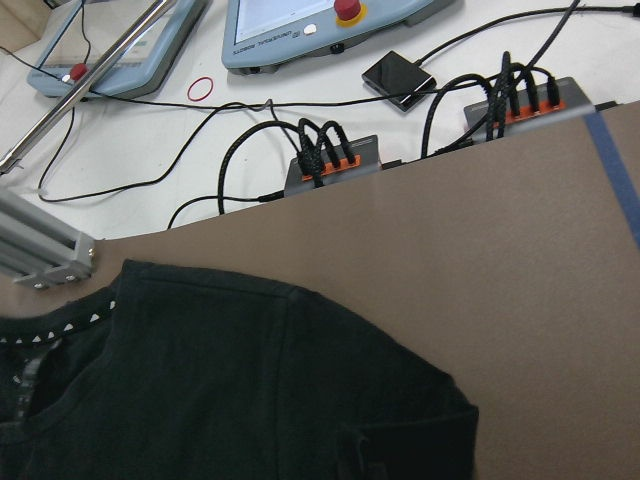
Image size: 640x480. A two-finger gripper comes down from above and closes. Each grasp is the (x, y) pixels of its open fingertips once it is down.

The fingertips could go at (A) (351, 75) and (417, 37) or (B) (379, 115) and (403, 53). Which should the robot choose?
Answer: B

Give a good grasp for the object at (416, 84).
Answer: [[352, 102], [433, 70]]

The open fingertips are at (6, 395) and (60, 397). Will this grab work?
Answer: Yes

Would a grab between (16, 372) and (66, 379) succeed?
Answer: Yes

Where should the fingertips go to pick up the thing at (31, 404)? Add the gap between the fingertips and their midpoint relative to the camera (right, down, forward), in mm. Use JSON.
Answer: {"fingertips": [[18, 383], [58, 383]], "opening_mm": 40, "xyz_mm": [-206, 105, 335]}

